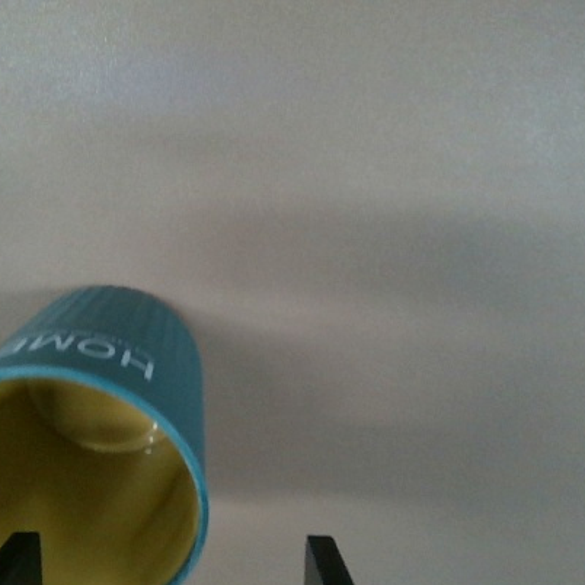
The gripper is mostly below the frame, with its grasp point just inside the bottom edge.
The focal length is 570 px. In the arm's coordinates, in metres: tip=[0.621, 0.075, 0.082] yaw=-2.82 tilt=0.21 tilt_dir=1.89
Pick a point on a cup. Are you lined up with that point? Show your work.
Cup: at (63, 435)
Where the gripper would land: (177, 556)
Error right in the picture ≈ -0.054 m
Error up in the picture ≈ -0.004 m
Picture right, in the arm's axes = (cos(yaw), sin(yaw)) = (cos(-2.82), sin(-2.82)) = (-0.949, -0.316)
Picture up, in the arm's axes = (-sin(yaw), cos(yaw)) = (0.316, -0.949)
Move = error right * picture right + error up * picture up = -0.054 * (-0.949, -0.316) + (-0.004) * (0.316, -0.949) = (0.050, 0.021) m
Goal = tip + move = (0.621, 0.075) + (0.050, 0.021) = (0.671, 0.096) m
Distance to move = sqrt(0.050^2 + 0.021^2) = 0.054 m
Lined up (within 0.02 m)? 0.054 >= 0.02, so no
